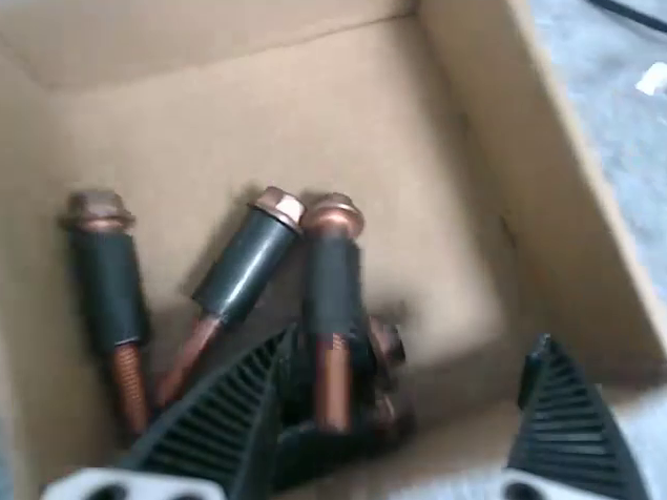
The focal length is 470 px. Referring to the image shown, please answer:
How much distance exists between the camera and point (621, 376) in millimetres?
132

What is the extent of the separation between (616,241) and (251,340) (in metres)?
0.113

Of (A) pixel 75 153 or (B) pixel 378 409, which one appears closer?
(B) pixel 378 409

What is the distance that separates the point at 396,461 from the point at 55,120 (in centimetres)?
16.2

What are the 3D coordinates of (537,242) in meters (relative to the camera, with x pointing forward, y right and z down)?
(0.159, 0.069, -0.003)

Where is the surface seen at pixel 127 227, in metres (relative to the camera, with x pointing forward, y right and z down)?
(0.160, -0.069, -0.008)

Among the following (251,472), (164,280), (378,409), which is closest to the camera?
(251,472)

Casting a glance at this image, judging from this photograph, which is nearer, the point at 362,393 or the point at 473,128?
the point at 362,393

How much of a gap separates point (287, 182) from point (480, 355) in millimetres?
92

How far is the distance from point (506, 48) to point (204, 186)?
11.1 cm

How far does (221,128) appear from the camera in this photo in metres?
0.179

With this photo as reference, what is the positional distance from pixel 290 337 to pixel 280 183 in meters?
0.074

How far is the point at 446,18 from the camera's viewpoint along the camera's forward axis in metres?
0.170

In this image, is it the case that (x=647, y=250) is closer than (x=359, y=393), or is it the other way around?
(x=359, y=393)

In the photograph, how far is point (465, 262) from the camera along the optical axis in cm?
16.9

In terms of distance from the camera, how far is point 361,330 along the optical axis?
0.473 feet

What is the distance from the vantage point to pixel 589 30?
19.7cm

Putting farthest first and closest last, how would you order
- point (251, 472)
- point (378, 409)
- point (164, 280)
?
point (164, 280) > point (378, 409) > point (251, 472)

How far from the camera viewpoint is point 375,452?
0.134 metres

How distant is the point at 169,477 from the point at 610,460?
0.232ft

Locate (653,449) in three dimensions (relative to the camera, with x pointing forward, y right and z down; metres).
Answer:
(0.157, 0.108, 0.067)

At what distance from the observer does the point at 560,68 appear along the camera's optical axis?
0.628 ft

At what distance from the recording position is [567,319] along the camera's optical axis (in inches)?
6.11
